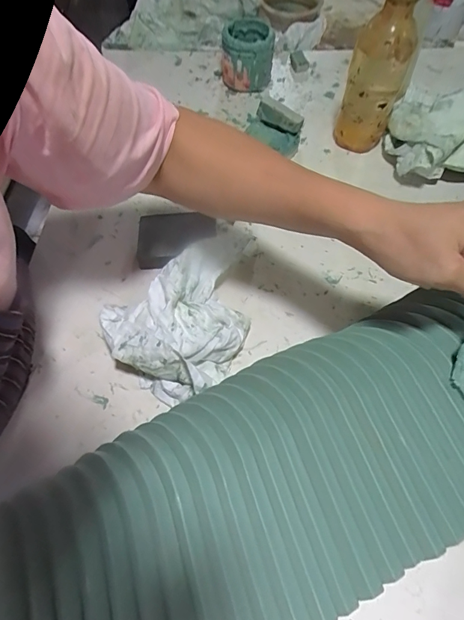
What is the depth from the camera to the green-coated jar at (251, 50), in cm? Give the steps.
Edge pixels: (247, 16), (247, 92)
Physical span across the line of sight ≈ 12.3 cm
Span in the image = 92 - 16 = 76 px
Focal length ≈ 390 px
Distance = focal length * physical span / span in the image = 390 * 12.3 / 76 = 63.1 cm
